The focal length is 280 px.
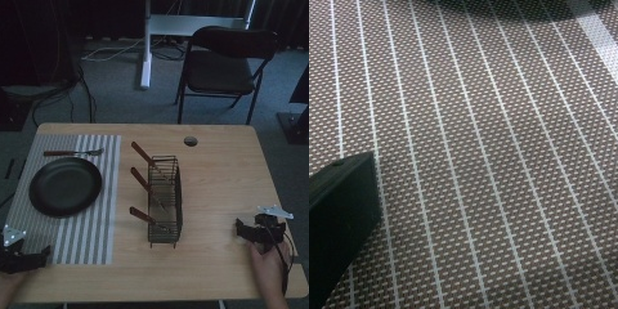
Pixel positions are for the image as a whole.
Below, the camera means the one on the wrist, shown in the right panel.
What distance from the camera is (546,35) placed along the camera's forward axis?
129 mm

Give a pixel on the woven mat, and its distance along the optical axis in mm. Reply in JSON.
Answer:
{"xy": [487, 129], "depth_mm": 109}

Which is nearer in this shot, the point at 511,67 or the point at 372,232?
the point at 372,232

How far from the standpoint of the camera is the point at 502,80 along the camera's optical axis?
11.9 cm

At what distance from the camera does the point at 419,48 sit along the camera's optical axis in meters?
0.131

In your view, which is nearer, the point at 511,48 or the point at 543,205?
the point at 543,205

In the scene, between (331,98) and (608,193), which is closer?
(608,193)

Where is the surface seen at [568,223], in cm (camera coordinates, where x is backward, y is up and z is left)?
(-9.1, -2.3, -3.5)

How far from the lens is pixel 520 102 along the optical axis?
0.372 feet

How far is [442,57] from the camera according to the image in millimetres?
127

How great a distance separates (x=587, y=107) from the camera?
110 mm

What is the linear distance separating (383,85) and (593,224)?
0.099m

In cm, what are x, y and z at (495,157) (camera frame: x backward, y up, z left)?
(-10.4, -0.1, -1.2)

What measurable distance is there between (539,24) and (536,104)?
4.7cm

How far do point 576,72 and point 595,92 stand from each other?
0.041 ft

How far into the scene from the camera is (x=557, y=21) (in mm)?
132

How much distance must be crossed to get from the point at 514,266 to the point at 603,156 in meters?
0.052

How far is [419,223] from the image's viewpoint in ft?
0.315
